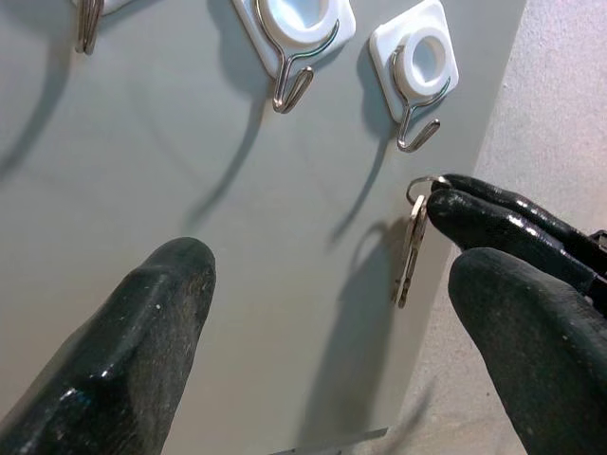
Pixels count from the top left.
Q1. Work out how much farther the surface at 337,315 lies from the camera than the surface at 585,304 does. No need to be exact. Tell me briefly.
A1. The surface at 337,315 is farther by 0.13 m.

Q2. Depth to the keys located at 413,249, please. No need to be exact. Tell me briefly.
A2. It's about 0.21 m away.

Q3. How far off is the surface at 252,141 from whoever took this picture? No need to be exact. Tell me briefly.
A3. The camera is 0.15 m from the surface at 252,141.

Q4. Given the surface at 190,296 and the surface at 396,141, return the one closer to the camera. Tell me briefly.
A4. The surface at 190,296 is the nearer one.

